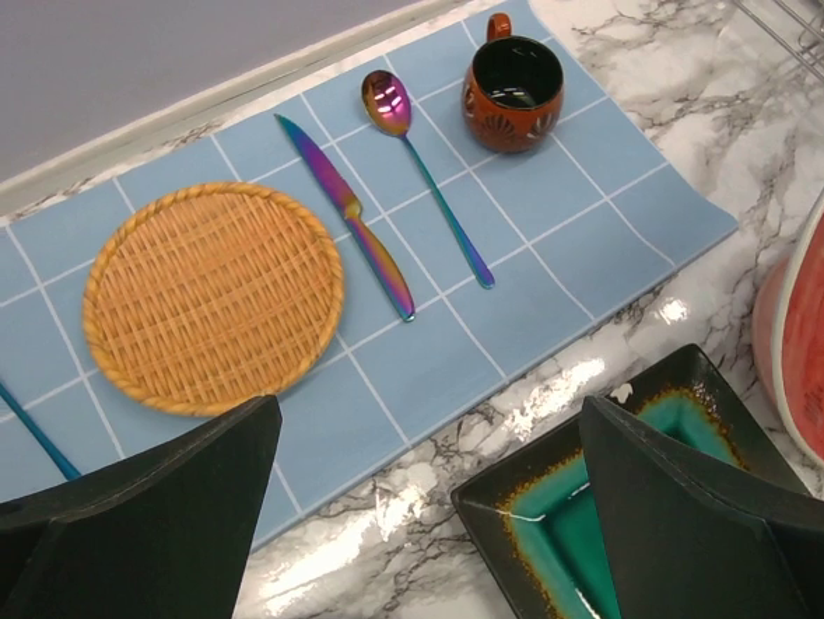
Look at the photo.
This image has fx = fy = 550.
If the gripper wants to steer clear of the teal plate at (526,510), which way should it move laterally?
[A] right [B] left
B
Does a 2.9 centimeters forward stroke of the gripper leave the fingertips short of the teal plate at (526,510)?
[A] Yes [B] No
A
